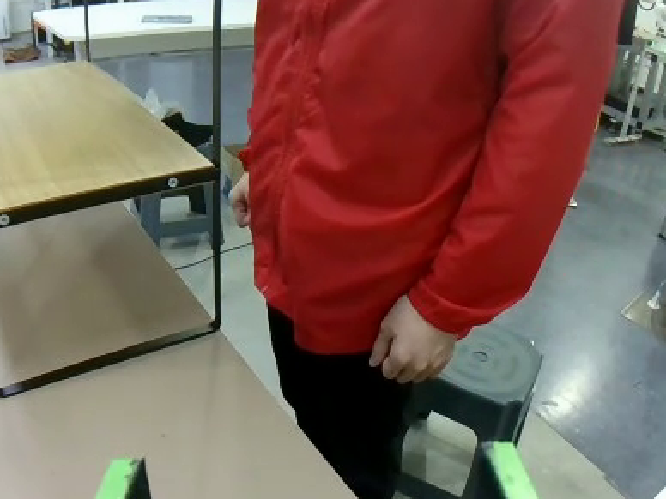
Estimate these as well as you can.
**Question:** pixel 24,436 or pixel 433,426 nearer to camera
Answer in a sentence.
**Answer:** I'd say pixel 24,436.

**Question:** Estimate the camera's range to pixel 84,384. Answer in a sentence.
**Answer:** The camera is 471 millimetres from pixel 84,384.

**Question:** I need to know which is nearer the camera, pixel 349,21 or pixel 661,19. Tell me briefly.
**Answer:** Closer: pixel 349,21

**Question:** I want to know how far pixel 380,6 is from the camera. Answer in a sentence.
**Answer:** That's 520 millimetres.

**Question:** Distance of pixel 399,74 from the lens? Answer in a sentence.
**Answer:** The depth is 538 millimetres.

**Question:** In the actual world, pixel 399,74 is how far from pixel 84,384? Tell me briefly.
**Answer:** Somewhere around 381 millimetres.

**Question:** What distance separates pixel 24,436 from pixel 349,21? Tell me briefly.
**Answer:** approx 454 millimetres

